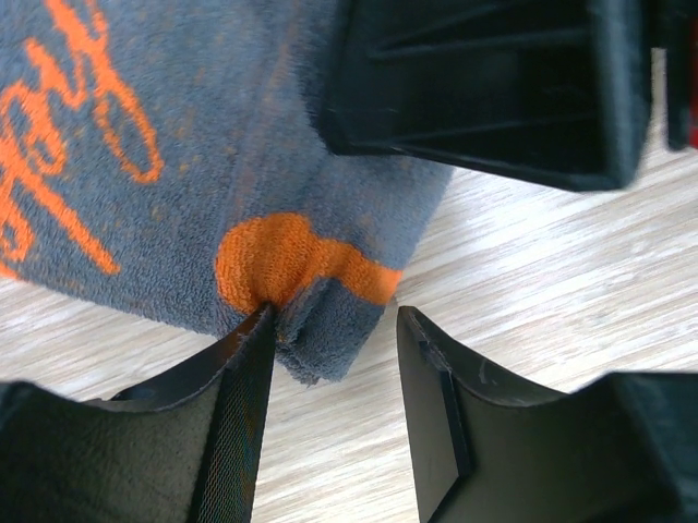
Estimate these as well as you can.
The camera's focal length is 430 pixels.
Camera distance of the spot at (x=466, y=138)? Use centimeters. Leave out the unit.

8.6

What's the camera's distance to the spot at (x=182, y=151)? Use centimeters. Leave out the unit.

12.8

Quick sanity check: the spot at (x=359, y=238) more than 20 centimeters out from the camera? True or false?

False.

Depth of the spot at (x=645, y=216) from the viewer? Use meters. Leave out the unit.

0.151

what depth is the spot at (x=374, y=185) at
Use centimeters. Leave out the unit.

12.9

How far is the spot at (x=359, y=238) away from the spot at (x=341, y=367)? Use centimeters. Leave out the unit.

4.7

